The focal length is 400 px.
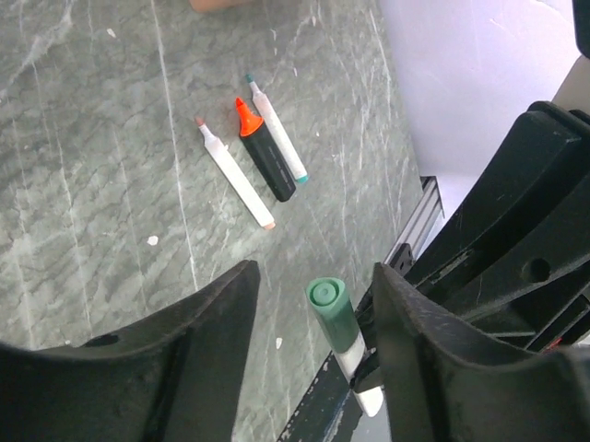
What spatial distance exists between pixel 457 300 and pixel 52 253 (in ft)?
0.681

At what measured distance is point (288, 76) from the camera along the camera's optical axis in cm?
39.0

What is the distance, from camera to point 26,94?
21.8 cm

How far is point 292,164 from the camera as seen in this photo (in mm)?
381

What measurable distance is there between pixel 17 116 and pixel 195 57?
13.1 centimetres

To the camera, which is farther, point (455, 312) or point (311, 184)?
point (311, 184)

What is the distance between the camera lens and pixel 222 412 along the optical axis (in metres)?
0.107

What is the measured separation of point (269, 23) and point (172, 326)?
0.350 metres

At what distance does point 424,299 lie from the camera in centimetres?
10.2

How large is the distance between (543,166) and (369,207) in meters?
0.387

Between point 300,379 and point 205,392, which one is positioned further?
point 300,379

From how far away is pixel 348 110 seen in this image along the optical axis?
48.2cm

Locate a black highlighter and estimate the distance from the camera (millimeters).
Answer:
(264,157), 342 millimeters

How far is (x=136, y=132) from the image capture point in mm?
266

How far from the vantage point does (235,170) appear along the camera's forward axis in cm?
32.1

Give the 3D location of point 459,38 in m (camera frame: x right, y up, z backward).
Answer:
(0.248, 0.275, -0.577)

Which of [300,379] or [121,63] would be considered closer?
[121,63]

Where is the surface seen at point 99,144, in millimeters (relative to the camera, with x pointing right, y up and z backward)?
(-115, 46, -246)
